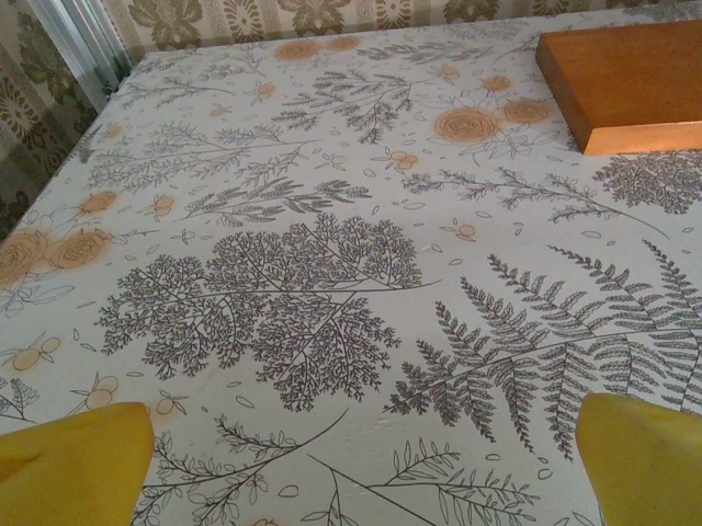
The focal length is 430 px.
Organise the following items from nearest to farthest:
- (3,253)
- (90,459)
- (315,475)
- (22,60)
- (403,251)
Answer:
(90,459), (315,475), (403,251), (3,253), (22,60)

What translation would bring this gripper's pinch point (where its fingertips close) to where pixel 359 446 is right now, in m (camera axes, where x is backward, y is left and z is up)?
(-0.062, 0.000, -0.032)

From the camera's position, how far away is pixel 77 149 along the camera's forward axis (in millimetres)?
308

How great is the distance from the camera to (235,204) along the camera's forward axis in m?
0.25

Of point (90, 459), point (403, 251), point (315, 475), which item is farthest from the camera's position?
point (403, 251)

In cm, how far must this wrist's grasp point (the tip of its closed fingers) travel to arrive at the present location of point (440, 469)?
7.1

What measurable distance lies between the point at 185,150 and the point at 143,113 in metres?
0.07

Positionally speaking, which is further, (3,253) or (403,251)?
(3,253)

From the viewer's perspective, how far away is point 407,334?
0.599 feet

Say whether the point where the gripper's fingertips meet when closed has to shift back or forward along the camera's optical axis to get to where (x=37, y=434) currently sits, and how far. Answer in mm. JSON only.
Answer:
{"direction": "back", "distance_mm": 18}

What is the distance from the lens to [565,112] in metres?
0.26

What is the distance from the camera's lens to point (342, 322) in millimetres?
190

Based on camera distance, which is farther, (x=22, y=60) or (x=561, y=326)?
(x=22, y=60)

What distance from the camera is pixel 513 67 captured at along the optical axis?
0.31 meters

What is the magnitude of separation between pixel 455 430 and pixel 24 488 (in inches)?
5.09

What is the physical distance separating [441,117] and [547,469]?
217mm

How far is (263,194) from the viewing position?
0.828 ft

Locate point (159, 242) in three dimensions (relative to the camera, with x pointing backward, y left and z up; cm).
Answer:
(-23.6, 10.8, 1.2)

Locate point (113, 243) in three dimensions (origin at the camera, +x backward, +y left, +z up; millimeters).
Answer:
(-239, 136, 11)

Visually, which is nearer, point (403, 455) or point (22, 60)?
point (403, 455)

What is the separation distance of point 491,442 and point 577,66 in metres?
0.25

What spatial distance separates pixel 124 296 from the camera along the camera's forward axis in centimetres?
21.3

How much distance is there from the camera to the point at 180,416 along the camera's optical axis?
0.17 metres

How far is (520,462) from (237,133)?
26.1 centimetres

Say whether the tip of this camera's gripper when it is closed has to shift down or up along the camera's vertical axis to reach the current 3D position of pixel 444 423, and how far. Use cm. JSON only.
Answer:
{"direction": "down", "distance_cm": 2.5}

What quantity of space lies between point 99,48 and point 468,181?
0.38 metres

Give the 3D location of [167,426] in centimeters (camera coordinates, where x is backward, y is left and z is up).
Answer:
(-16.8, 7.4, -6.4)
